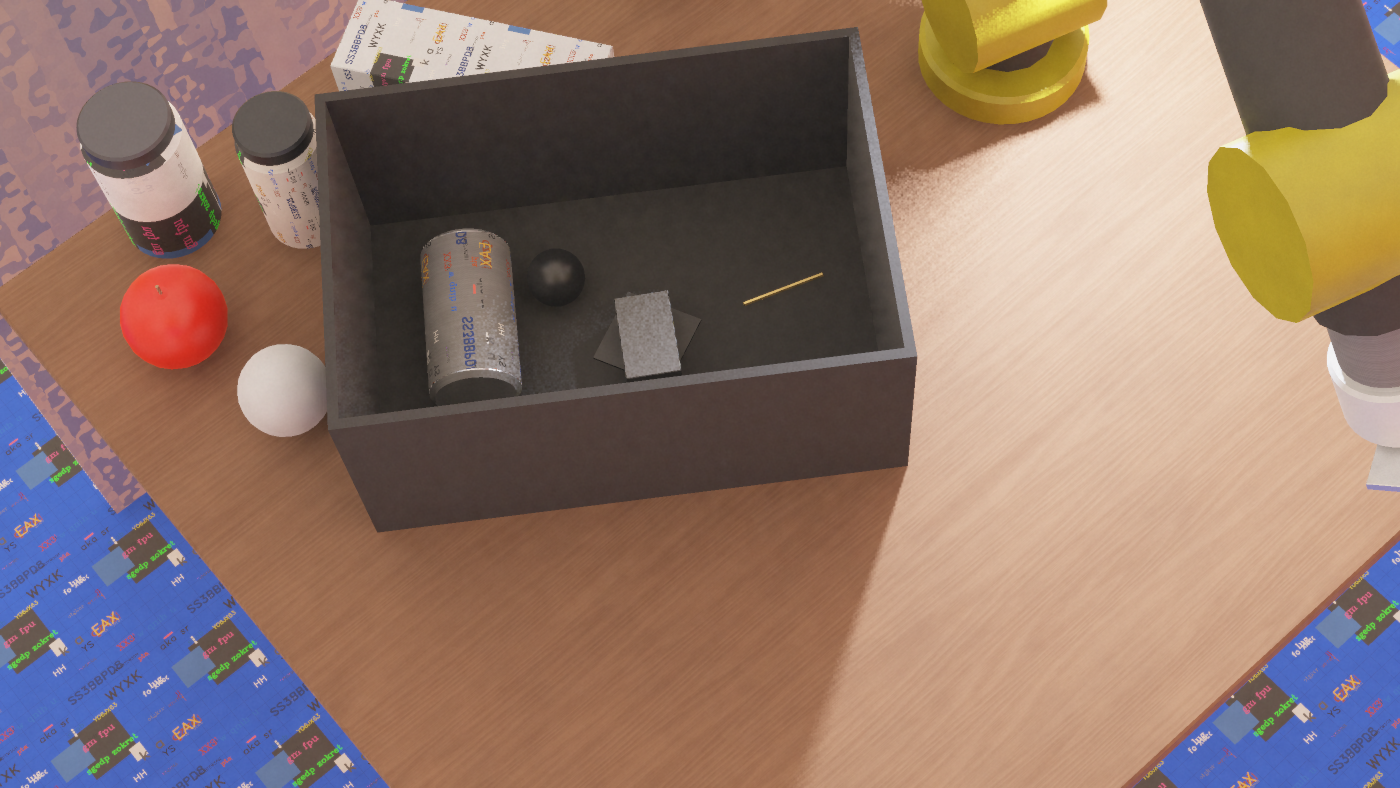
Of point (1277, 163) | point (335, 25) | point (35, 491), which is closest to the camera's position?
point (1277, 163)

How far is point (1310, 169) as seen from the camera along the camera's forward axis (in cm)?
106.7

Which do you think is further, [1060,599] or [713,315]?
[713,315]

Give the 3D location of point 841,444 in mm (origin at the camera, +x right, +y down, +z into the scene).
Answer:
(98, 35, 1480)

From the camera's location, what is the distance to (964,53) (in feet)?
5.203

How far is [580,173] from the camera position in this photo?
160.2cm

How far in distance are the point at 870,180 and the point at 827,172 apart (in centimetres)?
17.4

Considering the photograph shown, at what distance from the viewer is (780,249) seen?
160.6 cm

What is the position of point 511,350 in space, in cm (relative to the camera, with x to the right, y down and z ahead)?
(-13.4, -3.1, 152.4)

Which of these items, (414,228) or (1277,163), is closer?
(1277,163)

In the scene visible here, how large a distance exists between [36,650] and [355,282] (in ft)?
3.670

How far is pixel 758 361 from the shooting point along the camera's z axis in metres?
1.565

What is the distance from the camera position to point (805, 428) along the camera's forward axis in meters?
1.450

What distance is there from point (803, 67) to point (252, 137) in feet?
1.290

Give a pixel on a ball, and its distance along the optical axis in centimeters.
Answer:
[283,390], 150.7 centimeters

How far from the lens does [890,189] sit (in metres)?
1.628

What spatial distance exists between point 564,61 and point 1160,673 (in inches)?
24.53

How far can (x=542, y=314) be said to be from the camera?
1.591 metres
